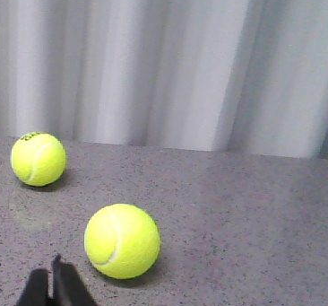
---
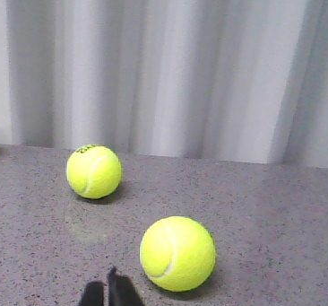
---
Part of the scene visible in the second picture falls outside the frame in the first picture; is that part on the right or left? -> left
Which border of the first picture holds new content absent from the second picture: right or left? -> right
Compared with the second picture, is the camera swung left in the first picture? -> no
